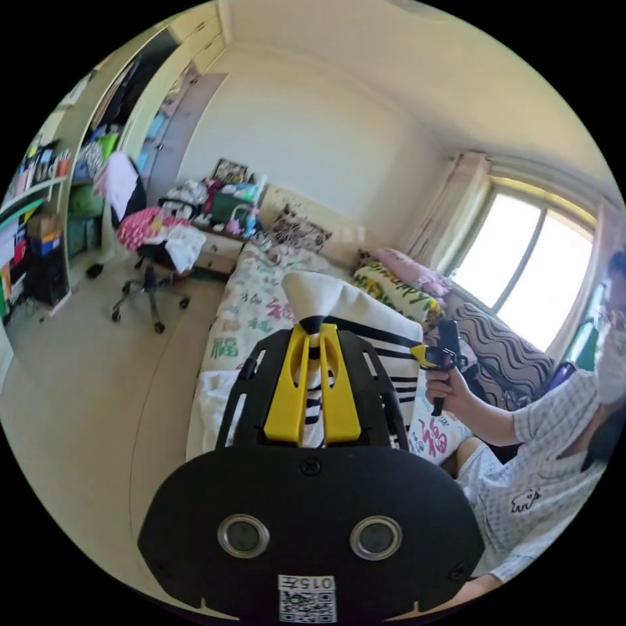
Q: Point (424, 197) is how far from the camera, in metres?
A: ~2.037 metres
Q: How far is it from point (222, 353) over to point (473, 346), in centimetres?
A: ~168.0 centimetres
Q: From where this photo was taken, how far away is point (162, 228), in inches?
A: ~34.1 inches
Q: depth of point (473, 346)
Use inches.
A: ~45.1 inches
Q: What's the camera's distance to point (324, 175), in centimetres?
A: ~174.5 centimetres
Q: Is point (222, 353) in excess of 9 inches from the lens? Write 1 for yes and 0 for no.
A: 1
